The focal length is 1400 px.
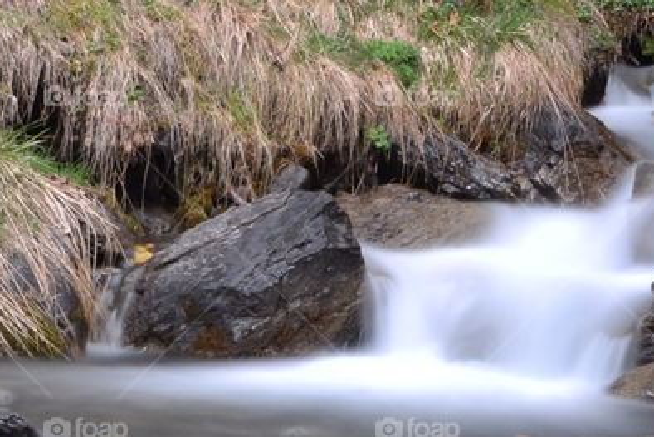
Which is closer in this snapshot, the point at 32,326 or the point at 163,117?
the point at 32,326

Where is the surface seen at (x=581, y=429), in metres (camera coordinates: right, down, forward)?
(1.07, 0.88, 5.87)

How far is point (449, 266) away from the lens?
751cm

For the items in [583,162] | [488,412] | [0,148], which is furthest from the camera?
[583,162]

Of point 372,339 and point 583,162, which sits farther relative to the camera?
point 583,162

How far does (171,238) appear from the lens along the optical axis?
25.4ft

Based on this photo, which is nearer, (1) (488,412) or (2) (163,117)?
(1) (488,412)

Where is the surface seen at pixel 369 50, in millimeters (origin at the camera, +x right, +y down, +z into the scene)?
(265, -1051, 8698)

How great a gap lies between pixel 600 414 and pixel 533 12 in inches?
167

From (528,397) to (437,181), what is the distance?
2.27 m

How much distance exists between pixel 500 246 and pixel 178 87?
81.0 inches

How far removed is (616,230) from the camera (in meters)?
8.07

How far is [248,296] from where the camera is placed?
6.81 meters

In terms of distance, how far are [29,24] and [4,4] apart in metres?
0.24

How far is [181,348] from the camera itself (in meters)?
6.78

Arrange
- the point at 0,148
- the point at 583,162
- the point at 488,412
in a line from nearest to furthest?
the point at 488,412
the point at 0,148
the point at 583,162

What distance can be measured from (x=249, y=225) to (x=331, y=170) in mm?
1459

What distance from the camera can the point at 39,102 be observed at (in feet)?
26.0

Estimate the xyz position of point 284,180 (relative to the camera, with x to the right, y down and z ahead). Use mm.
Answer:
(-239, -219, 7936)

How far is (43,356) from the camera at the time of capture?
21.6 feet

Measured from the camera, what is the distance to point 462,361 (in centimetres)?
700

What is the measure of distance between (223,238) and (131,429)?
1.63m

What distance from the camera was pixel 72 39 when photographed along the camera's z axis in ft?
26.2
